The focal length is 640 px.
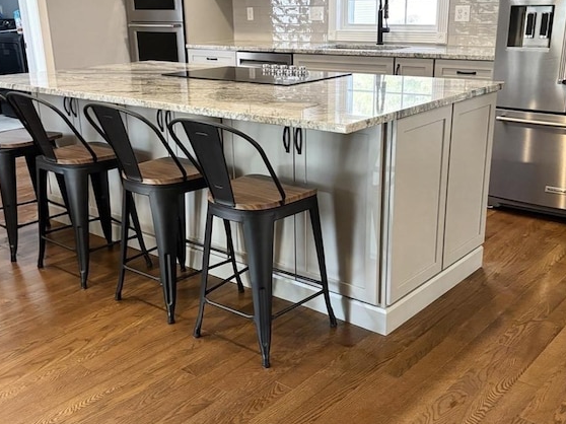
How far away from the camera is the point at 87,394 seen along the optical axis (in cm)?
222

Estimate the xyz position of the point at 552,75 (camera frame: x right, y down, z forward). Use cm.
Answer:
(153, -78, 367)

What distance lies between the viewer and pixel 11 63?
23.1 ft

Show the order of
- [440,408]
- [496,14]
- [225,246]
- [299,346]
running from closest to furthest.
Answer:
[440,408] → [299,346] → [225,246] → [496,14]

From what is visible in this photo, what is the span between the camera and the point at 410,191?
2538 millimetres

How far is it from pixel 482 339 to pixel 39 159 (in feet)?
7.30

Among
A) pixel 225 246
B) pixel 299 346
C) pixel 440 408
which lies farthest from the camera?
pixel 225 246

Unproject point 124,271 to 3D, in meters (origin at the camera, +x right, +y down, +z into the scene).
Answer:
(-0.72, 0.27, 2.91)

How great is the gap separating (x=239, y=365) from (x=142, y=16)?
4.16 m

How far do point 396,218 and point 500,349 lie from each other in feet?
2.11

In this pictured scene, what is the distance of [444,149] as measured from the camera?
270 centimetres

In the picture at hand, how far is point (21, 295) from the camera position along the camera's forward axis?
9.84ft

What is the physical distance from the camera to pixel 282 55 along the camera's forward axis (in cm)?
490

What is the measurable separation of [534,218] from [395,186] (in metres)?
1.90

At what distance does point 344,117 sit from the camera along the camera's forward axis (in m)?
2.21

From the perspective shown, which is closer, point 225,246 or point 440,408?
point 440,408

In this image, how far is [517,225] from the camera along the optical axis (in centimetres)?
384

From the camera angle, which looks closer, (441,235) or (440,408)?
(440,408)

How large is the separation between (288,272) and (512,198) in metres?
1.88

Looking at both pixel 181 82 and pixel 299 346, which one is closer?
pixel 299 346

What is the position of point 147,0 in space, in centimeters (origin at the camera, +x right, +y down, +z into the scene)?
(-118, -184, 558)

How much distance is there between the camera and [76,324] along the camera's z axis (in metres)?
2.73

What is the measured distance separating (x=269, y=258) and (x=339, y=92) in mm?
866
